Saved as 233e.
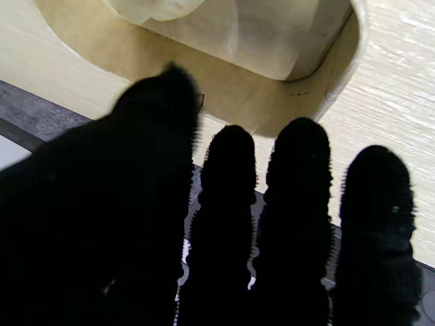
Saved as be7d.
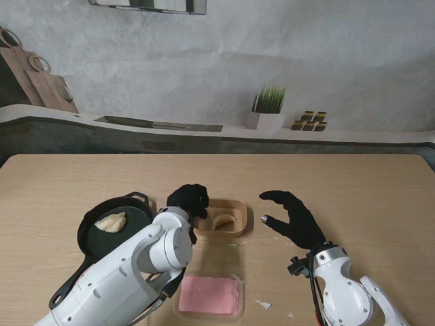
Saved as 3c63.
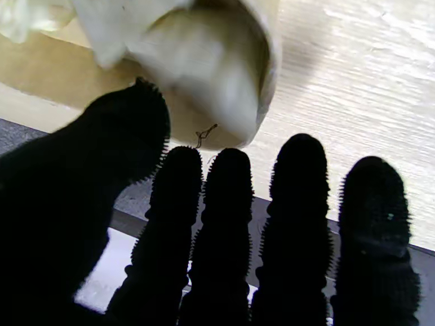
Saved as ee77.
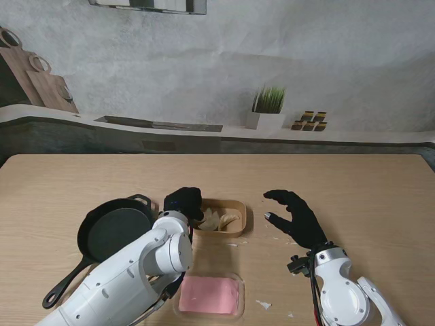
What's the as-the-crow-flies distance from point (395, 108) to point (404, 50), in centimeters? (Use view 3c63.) 3.7 centimetres or so.
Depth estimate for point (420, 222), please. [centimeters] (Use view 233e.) Estimated at 26.8 centimetres.
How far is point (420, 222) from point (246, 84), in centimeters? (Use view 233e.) Around 19.2 centimetres.
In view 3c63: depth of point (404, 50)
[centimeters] Its depth is about 12.4 centimetres.
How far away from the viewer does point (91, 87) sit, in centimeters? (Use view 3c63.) That's 17.3 centimetres.
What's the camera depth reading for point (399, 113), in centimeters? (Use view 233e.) Point (399, 113) sits about 17.7 centimetres away.
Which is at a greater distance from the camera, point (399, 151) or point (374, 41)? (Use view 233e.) Point (399, 151) lies farther out.
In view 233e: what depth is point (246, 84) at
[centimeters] Depth: 18.9 centimetres.
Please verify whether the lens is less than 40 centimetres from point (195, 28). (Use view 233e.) yep
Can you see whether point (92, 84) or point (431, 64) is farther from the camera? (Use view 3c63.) Point (92, 84) is the farther one.
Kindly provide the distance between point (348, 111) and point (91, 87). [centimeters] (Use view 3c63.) roughly 14.0 centimetres
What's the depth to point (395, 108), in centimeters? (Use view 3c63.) Roughly 15.4 centimetres.
